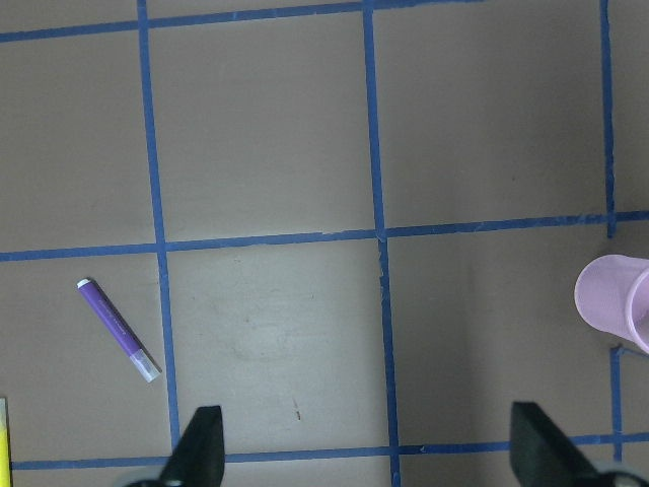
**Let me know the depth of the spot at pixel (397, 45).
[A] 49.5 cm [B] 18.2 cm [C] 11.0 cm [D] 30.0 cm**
A

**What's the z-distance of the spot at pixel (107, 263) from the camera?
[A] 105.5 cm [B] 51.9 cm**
B

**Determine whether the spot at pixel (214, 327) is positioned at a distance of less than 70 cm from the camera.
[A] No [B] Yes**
B

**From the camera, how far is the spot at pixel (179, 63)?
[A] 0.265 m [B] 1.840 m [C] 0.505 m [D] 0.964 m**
C

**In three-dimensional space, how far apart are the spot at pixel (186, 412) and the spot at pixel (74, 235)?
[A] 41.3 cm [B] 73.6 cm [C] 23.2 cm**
C

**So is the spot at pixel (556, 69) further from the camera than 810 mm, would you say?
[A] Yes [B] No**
B

